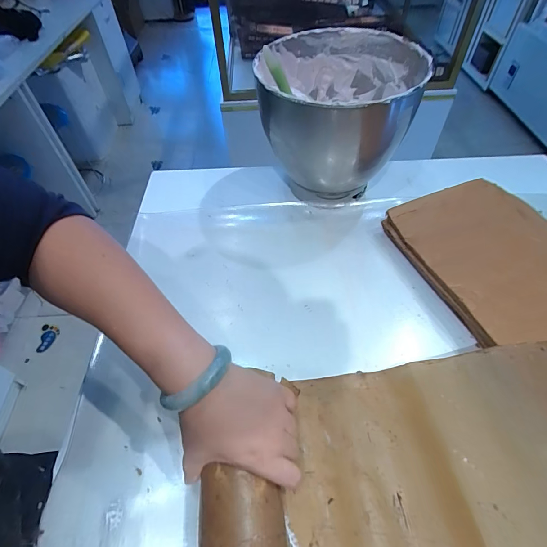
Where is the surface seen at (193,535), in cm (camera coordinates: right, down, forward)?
(-7.8, 25.5, 32.1)

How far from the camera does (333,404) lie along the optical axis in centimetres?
39.2

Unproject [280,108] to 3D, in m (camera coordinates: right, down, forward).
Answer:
(0.010, -0.230, 0.460)

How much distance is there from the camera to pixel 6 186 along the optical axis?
0.840ft

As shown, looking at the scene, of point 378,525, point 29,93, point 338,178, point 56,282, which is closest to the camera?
point 56,282

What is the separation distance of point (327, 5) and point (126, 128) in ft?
5.268

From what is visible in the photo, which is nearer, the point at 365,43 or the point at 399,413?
the point at 399,413

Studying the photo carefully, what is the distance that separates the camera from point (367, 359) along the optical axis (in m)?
0.423

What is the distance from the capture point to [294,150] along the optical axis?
0.504 meters

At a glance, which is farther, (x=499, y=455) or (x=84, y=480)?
(x=84, y=480)

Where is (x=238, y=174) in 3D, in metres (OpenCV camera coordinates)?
(-0.073, -0.205, 0.686)

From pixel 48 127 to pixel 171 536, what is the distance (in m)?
1.787

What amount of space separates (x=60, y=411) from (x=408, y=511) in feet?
4.927

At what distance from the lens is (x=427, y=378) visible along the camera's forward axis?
0.384 metres

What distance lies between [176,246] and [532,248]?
0.527 metres

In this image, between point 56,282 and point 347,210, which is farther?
point 347,210

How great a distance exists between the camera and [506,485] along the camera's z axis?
1.012 ft

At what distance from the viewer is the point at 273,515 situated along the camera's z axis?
0.939ft

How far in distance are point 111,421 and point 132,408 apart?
2.6cm

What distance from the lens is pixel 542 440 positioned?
319 mm

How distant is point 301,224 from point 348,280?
13.8 cm

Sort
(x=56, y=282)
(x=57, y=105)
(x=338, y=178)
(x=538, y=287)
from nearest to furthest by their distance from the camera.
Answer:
1. (x=56, y=282)
2. (x=538, y=287)
3. (x=338, y=178)
4. (x=57, y=105)

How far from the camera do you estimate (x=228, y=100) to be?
1.461 metres
